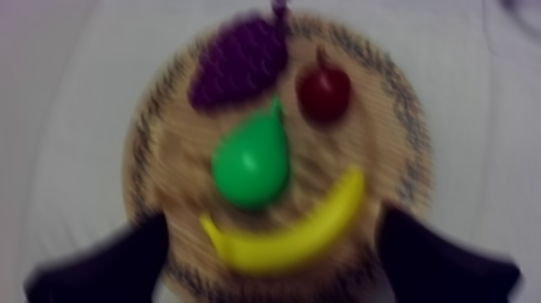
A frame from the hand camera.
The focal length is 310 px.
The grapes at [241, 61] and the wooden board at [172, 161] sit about 13.6 cm from each other.
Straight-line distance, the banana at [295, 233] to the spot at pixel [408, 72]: 19.5 cm.
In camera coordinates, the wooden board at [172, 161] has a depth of 33.4 cm.
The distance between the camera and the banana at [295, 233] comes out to 24.9 cm.
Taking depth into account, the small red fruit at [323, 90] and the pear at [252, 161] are 8.5 cm apart.
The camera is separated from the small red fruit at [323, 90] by 25.9 cm.
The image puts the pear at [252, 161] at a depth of 24.8 cm.
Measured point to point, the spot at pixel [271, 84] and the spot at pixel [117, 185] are 22.6 cm apart.
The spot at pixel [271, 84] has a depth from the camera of 31.0 cm.
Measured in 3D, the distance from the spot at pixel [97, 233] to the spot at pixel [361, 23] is 41.3 cm.
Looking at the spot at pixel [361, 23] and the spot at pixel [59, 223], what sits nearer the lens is the spot at pixel [361, 23].
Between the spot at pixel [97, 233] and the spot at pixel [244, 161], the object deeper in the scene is the spot at pixel [97, 233].
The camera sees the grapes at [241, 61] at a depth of 28.3 cm.
